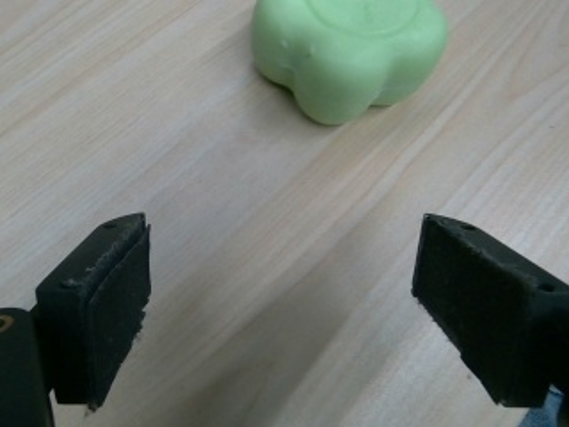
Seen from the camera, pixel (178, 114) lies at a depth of 6 inches.
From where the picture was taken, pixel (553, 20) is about 7 inches away.
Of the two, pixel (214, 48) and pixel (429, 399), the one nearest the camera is pixel (429, 399).
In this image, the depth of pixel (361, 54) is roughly 5 inches.
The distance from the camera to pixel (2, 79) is 5 inches.
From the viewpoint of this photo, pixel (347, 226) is 6 inches away.
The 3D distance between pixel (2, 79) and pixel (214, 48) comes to 3 inches.
